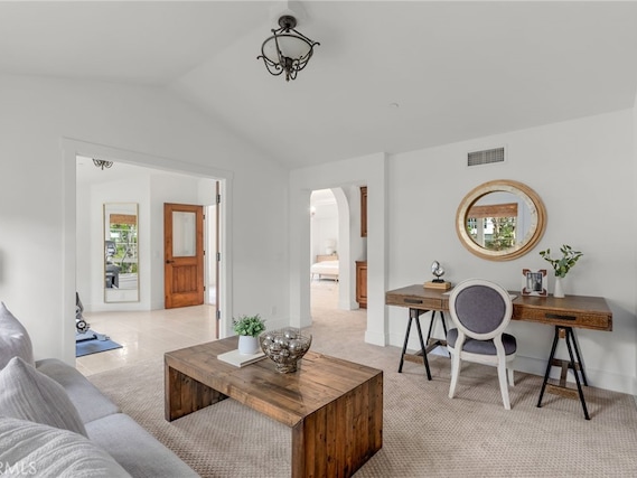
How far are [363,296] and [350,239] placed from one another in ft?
3.66

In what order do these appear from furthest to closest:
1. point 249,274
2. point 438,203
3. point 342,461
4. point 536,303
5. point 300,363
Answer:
point 249,274
point 438,203
point 536,303
point 300,363
point 342,461

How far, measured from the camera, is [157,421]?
7.99ft

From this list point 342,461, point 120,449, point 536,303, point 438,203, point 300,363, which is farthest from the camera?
point 438,203

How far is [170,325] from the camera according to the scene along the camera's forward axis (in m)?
5.18

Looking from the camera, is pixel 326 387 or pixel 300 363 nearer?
pixel 326 387

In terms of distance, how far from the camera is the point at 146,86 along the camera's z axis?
3.60 metres

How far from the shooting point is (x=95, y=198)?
20.3 feet

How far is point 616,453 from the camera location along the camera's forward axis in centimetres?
207

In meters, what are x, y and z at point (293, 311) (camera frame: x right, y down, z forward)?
(-0.38, 1.10, 5.16)

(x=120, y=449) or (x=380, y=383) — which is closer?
(x=120, y=449)

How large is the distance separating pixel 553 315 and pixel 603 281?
81 cm

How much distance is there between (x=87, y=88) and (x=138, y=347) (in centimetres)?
287

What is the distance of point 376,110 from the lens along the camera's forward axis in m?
3.47

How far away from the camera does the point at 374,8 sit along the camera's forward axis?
2.36 m

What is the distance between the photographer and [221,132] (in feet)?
14.1

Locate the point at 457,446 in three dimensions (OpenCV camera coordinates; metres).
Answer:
(0.88, 1.32, 2.17)

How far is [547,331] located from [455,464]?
6.21 feet

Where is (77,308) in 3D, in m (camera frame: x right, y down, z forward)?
(-3.03, 0.87, 4.25)

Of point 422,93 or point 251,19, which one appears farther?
point 422,93

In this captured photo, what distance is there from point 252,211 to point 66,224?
2107mm

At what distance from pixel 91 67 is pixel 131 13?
970 millimetres

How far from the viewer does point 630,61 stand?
2.42 metres
